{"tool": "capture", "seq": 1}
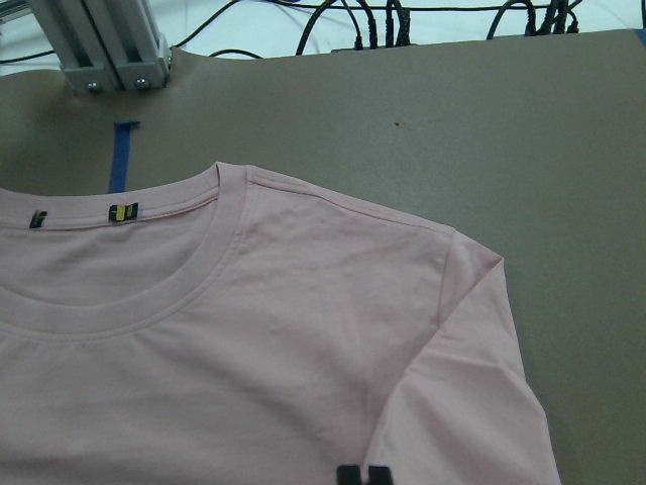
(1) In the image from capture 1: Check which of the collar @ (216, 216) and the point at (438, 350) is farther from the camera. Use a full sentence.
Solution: Between the collar @ (216, 216) and the point at (438, 350), the one lying at greater depth is the collar @ (216, 216).
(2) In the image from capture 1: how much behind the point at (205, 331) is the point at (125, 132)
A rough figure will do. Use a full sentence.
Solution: The depth gap between the point at (205, 331) and the farther point at (125, 132) is 7 cm.
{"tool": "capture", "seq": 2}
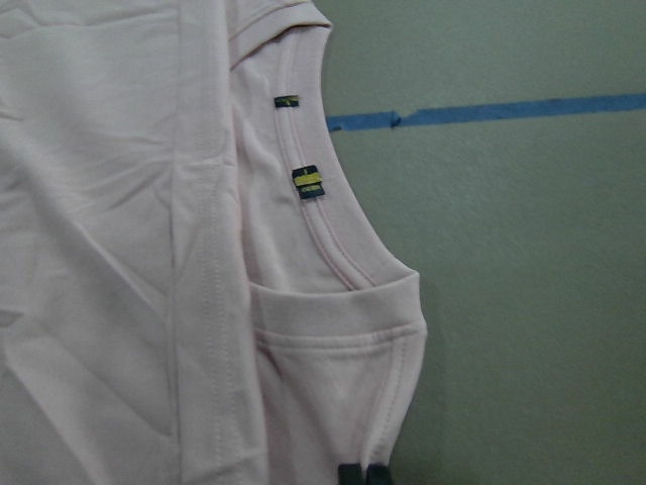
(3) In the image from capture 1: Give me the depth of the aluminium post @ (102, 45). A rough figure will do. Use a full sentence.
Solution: From where the picture was taken, the aluminium post @ (102, 45) is about 30 cm away.
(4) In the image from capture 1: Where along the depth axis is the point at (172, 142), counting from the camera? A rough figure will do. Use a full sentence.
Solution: From where the picture was taken, the point at (172, 142) is about 31 cm away.
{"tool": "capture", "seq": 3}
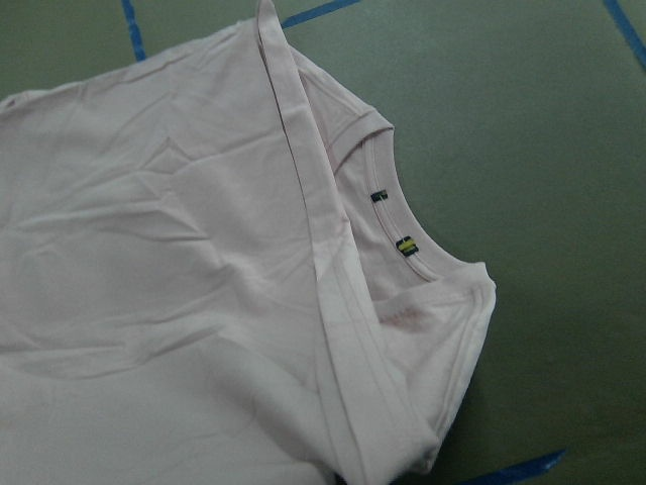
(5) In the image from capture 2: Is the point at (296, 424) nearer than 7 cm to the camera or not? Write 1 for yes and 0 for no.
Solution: 0
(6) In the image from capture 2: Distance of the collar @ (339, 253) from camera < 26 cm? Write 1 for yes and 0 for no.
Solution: 1
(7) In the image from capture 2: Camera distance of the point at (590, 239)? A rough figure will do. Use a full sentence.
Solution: The point at (590, 239) appears at a camera distance of 20 cm.
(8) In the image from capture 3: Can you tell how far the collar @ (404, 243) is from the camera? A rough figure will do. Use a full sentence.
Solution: From the look of it, the collar @ (404, 243) is 34 cm from the camera.
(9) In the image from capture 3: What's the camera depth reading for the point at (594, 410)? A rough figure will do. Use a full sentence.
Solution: Relative to the camera, the point at (594, 410) sits at a depth of 30 cm.
